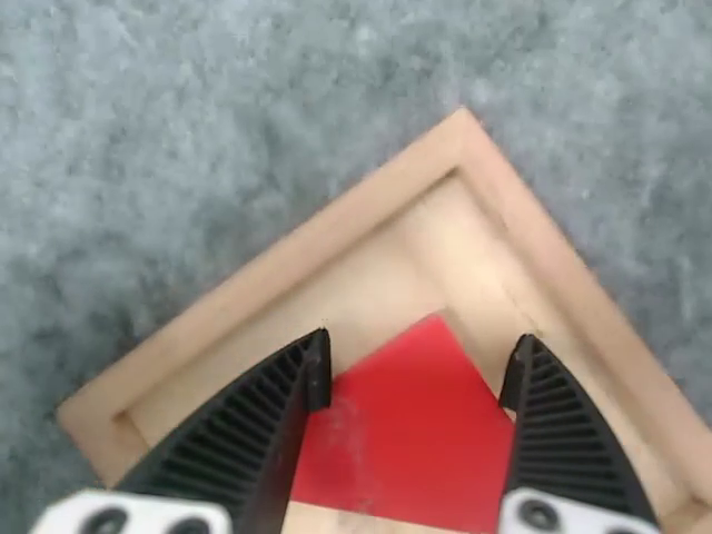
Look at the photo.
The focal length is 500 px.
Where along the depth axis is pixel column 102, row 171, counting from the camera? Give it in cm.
13.0 centimeters
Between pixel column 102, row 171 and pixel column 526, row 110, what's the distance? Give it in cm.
10.8 centimeters
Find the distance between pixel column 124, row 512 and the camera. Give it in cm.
7.1 centimeters
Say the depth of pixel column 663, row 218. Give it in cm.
12.4 centimeters
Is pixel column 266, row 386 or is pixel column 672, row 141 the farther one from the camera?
Pixel column 672, row 141
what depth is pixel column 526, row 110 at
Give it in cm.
12.5 centimeters
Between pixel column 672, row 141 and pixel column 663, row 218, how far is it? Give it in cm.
1.9 centimeters
